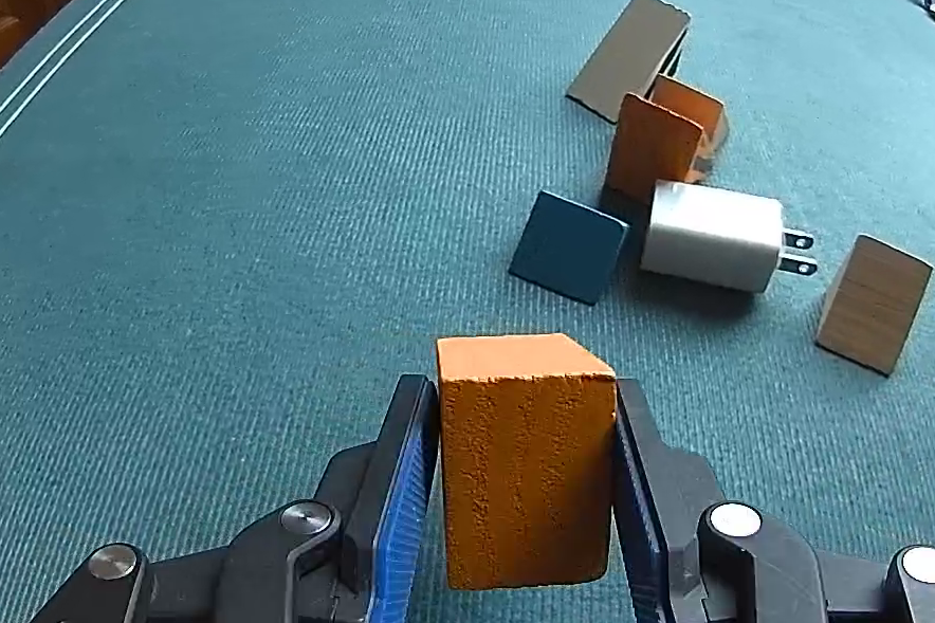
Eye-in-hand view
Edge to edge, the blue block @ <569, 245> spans 1.2 inches.
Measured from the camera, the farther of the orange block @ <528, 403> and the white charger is the white charger.
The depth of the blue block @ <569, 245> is 7.7 inches.
